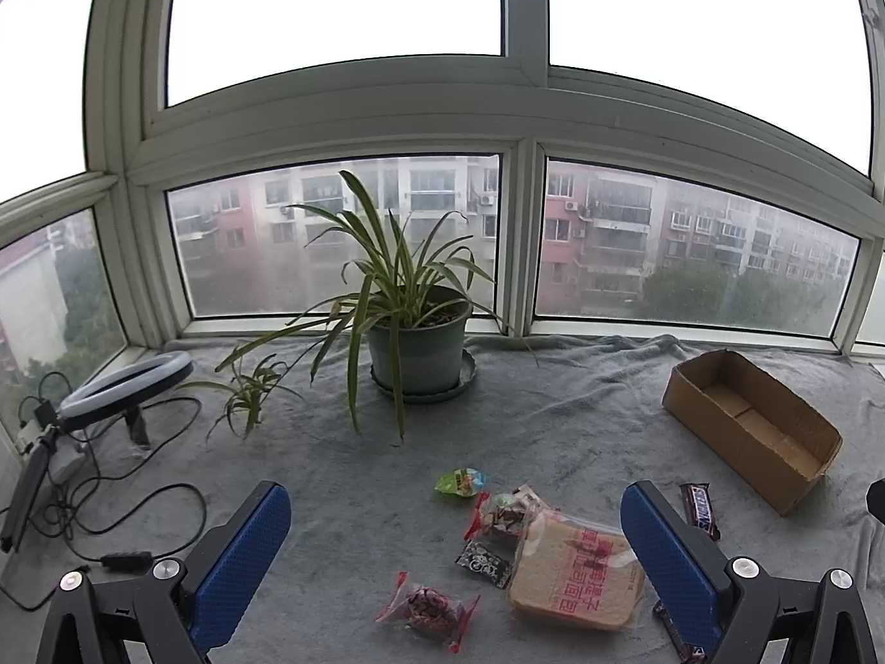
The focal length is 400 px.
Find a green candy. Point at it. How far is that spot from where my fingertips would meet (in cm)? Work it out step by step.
Where the fingertips would meet: pixel (455, 473), depth: about 13.1 cm
Green candy: pixel (459, 481), depth: about 38.6 cm
Ahead = object depth - fingertip depth = 38.6 - 13.1 = 25.5 cm
Right of the fingertips: about 0.4 cm
Down from the fingertips: about 7.6 cm
Total distance = sqrt(ahead^2 + right^2 + down^2) = sqrt(25.5^2 + 0.4^2 + 7.6^2) = 26.6 cm
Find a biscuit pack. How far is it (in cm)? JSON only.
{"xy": [575, 576], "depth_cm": 26.7}
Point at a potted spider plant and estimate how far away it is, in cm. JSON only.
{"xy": [415, 341], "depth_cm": 46.0}
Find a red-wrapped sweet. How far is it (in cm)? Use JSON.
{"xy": [427, 608], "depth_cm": 25.9}
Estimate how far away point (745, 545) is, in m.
0.305
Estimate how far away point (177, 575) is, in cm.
6.1
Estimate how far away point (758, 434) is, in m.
0.440
